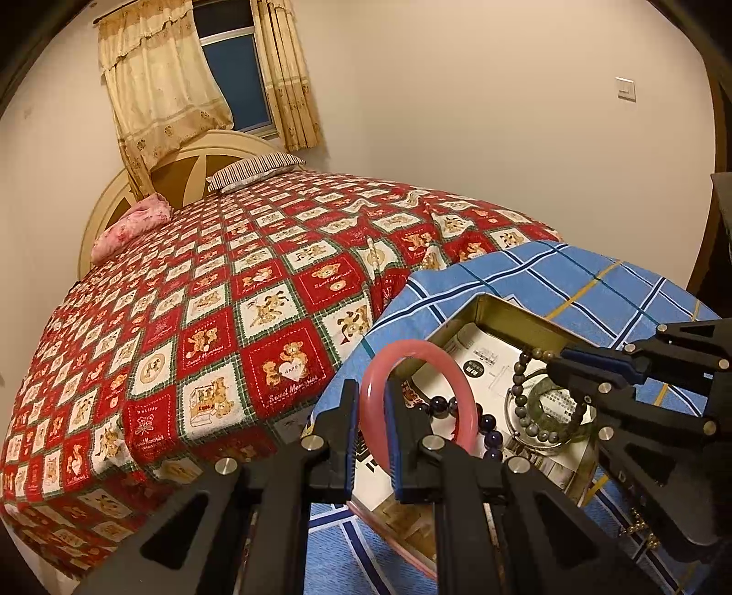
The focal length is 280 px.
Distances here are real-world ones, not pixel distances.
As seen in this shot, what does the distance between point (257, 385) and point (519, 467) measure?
262 millimetres

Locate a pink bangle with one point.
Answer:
(426, 357)

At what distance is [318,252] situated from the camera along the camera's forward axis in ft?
1.445

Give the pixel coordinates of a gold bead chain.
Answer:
(641,527)

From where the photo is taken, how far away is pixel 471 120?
3.890ft

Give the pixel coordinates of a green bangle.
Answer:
(537, 411)

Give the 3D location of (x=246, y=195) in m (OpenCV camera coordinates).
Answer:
(-0.611, -0.603, 1.227)

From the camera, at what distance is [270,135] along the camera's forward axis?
5.494 feet

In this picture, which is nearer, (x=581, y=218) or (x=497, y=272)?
(x=497, y=272)

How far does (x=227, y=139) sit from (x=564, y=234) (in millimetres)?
2147

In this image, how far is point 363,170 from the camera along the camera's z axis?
2.211 m

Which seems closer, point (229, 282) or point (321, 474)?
point (321, 474)

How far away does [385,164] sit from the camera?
201.7 cm

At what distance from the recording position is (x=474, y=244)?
410mm

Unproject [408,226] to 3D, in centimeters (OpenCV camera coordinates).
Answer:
(6.8, -15.3, 46.5)

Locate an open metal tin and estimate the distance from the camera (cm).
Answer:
(513,316), 22.3 cm

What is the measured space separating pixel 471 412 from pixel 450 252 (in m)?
0.290

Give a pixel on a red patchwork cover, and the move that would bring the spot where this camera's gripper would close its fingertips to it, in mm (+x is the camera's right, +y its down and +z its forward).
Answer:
[206,298], offset (-260, -63, 267)

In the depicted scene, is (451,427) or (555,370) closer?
(555,370)

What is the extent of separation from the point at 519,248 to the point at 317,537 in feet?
1.307

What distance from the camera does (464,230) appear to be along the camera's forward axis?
422 mm

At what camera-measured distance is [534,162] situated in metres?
1.029
